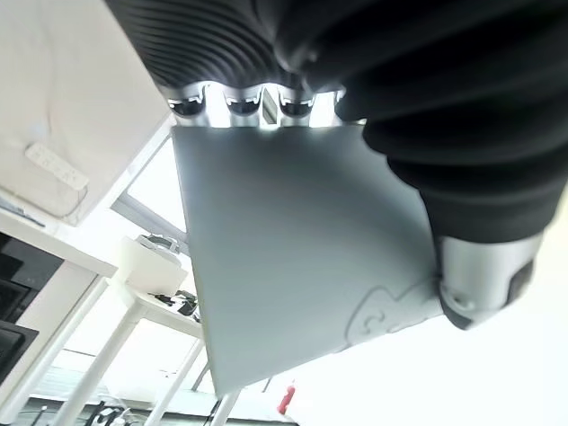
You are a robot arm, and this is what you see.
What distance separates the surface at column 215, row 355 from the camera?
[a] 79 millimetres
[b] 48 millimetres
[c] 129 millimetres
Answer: [a]
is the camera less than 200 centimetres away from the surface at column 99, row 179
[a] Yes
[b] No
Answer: [a]
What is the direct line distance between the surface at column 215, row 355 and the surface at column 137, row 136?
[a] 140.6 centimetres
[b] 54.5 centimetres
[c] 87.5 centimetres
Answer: [a]
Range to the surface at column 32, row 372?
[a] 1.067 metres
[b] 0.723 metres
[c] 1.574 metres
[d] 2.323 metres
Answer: [b]
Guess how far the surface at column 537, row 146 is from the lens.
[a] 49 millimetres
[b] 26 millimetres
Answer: [a]
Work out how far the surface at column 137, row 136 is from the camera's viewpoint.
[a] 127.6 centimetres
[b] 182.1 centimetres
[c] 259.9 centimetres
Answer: [a]
